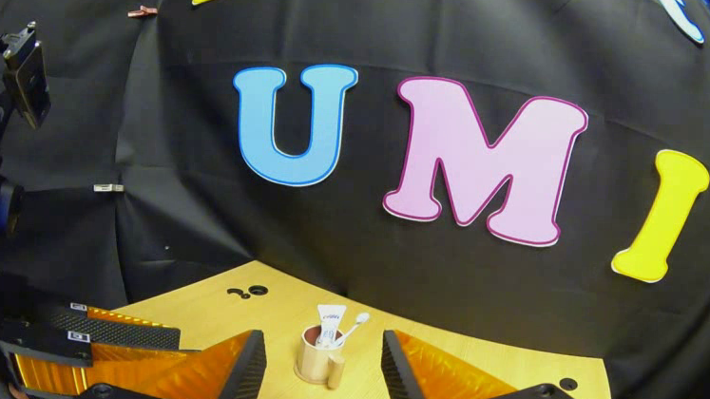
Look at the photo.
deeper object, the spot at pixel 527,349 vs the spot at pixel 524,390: The spot at pixel 527,349.
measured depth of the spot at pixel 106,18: 58 cm.
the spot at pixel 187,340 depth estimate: 51 cm.
